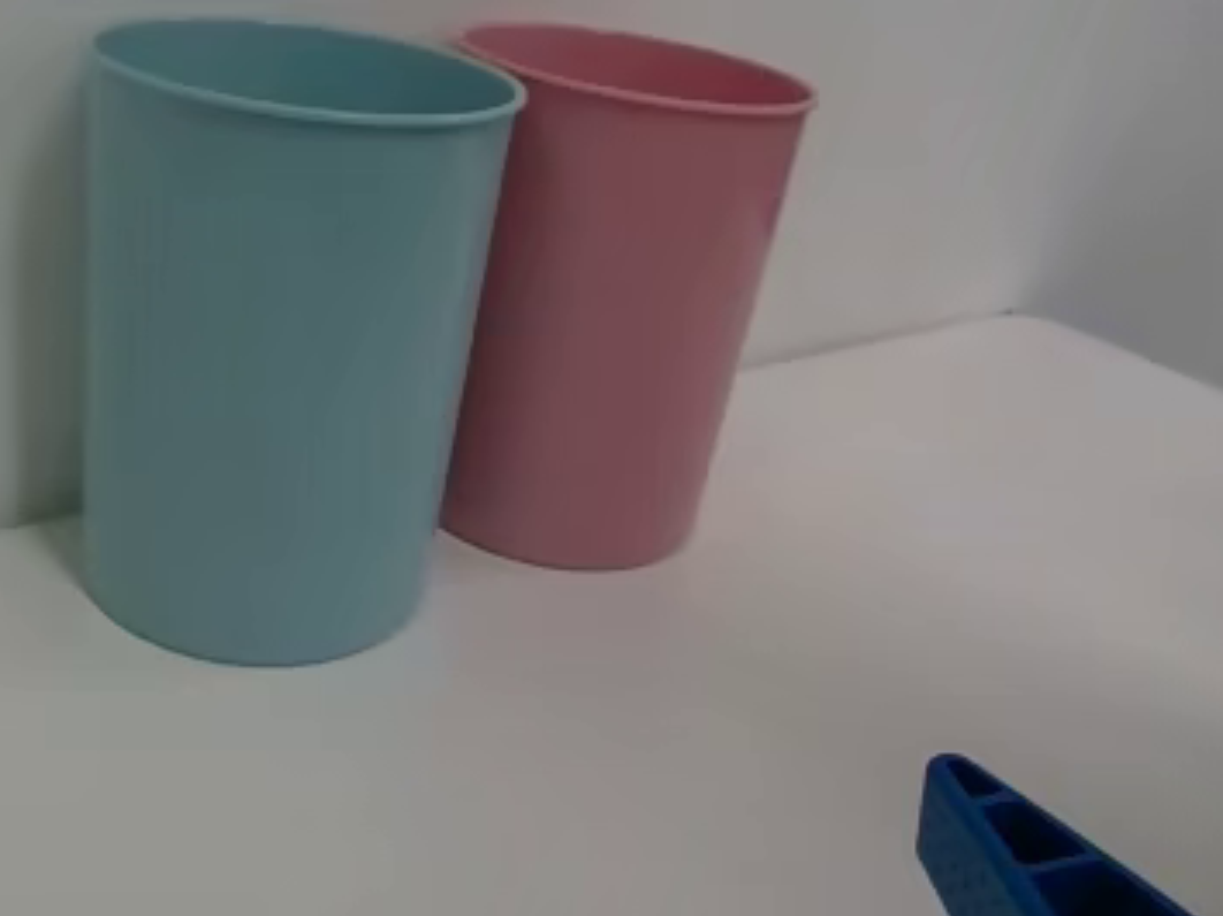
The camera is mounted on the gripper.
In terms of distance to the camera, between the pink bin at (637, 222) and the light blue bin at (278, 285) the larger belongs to the pink bin.
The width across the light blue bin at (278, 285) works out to 0.141 m.
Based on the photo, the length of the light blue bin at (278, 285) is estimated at 0.266 m.
